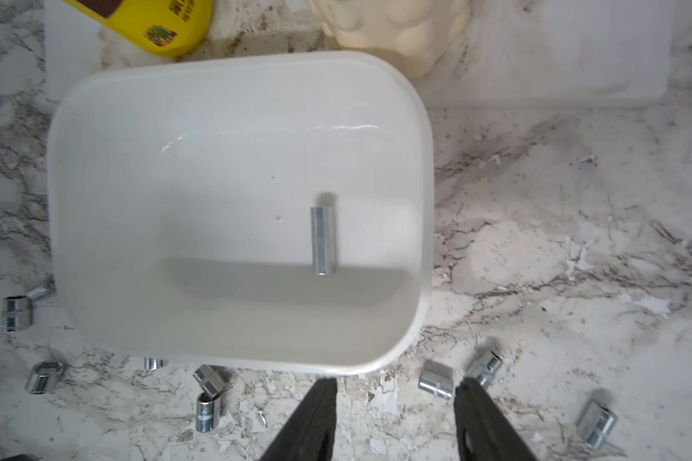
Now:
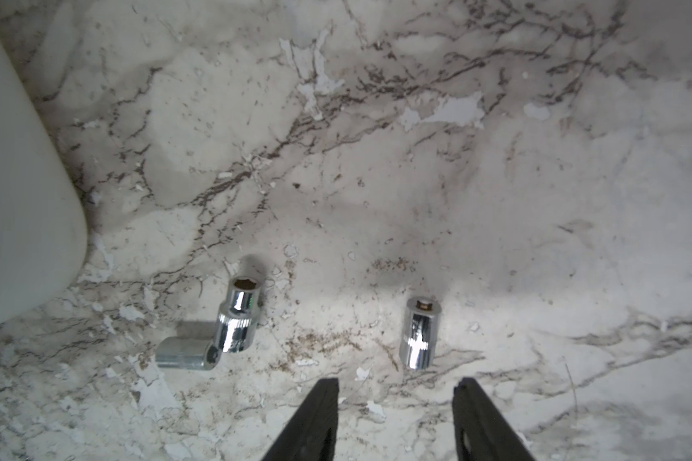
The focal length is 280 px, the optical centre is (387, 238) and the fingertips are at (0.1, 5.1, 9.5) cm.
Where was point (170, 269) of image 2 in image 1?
[440, 326]
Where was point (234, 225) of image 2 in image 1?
[493, 317]
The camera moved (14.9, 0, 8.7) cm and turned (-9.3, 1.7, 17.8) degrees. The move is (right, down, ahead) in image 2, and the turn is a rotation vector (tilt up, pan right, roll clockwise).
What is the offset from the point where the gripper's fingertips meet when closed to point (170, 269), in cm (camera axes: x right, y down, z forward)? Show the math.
Match in image 1: (440, 326)
Lens distortion: small
With the camera's turn undone = (440, 326) rotated by (9.3, -1.7, -17.8) degrees = (447, 260)
Parallax in x = 447 − 170 = 277 px
Pixels from centre = 447 − 387 = 60 px
Depth = (focal length × move right − pixels from centre × move ahead) ÷ parallax = (280 × 14.9 − 60 × 8.7) ÷ 277 = (4172 − 522) ÷ 277 = 3650 ÷ 277 = 13.2 cm
Right of the camera ≈ -10.3 cm
Down from the camera ≈ 1.3 cm
From the fingertips = (right, down, depth) − fingertips = (-10.3, 1.3, 13.2) − (0.1, 5.1, 9.5) = (-10.4, -3.8, 3.7) cm
Would closing now pinch that exact spot? no
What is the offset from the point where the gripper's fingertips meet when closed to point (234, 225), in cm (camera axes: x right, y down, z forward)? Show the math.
Match in image 1: (493, 317)
Lens distortion: small
With the camera's turn undone = (493, 317) rotated by (9.3, -1.7, -17.8) degrees = (493, 237)
Parallax in x = 493 − 234 = 259 px
Pixels from centre = 493 − 387 = 106 px
Depth = (focal length × move right − pixels from centre × move ahead) ÷ parallax = (280 × 14.9 − 106 × 8.7) ÷ 259 = (4172 − 922.2) ÷ 259 = 3249.8 ÷ 259 = 12.5 cm
Right of the camera = (x − centre x) × depth ÷ focal length = (234 − 387) × 12.5 ÷ 280 = -6.8 cm
Down from the camera = (y − centre y) × depth ÷ focal length = (225 − 238) × 12.5 ÷ 280 = -0.6 cm
From the fingertips = (right, down, depth) − fingertips = (-6.8, -0.6, 12.5) − (0.1, 5.1, 9.5) = (-6.9, -5.7, 3.0) cm
Would closing now pinch that exact spot? no
